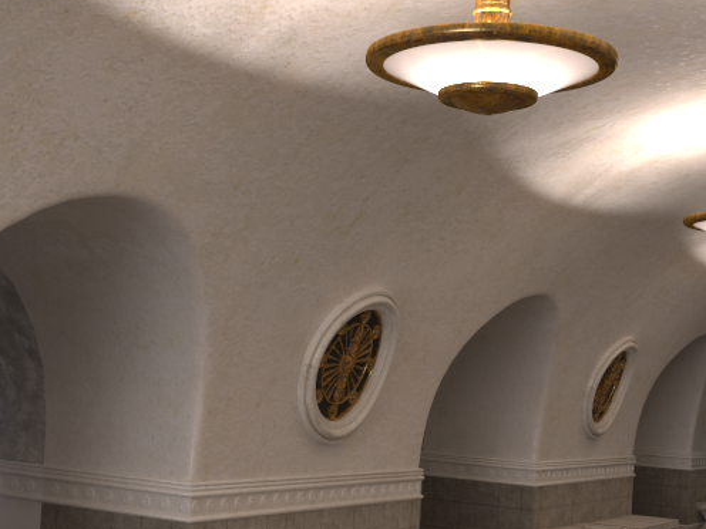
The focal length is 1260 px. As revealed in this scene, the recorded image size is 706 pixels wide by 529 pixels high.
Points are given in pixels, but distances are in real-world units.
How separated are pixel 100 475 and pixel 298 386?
154 cm

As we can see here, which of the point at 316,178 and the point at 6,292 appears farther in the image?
the point at 6,292

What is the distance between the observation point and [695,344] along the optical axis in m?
17.7

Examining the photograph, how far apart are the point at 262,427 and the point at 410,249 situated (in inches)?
69.3

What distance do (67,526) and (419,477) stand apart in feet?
11.2

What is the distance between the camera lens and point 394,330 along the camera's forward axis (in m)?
9.72

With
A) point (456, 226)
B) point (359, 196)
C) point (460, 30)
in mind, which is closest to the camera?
point (460, 30)

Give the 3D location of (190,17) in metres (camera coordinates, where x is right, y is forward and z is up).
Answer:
(-0.76, 5.87, 1.14)

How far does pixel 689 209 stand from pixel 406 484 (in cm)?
389

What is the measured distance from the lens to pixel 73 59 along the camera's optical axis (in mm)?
5660

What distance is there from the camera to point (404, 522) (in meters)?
10.6

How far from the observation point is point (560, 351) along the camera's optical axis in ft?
42.7

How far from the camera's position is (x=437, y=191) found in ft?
29.3

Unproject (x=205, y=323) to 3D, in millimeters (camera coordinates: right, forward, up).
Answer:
(-917, 7805, -367)

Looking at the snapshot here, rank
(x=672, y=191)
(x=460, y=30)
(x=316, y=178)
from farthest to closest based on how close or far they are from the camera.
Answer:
(x=672, y=191) > (x=316, y=178) > (x=460, y=30)

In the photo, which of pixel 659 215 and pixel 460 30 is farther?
pixel 659 215

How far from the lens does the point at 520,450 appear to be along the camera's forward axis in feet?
43.6

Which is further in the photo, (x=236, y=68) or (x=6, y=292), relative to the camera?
(x=6, y=292)

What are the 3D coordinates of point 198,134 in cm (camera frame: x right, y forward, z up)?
(-82, 670, 69)

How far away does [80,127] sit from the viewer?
6.04 meters

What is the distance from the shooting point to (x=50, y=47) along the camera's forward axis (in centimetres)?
552

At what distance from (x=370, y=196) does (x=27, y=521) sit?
10.8 feet

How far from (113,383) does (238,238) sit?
4.90ft
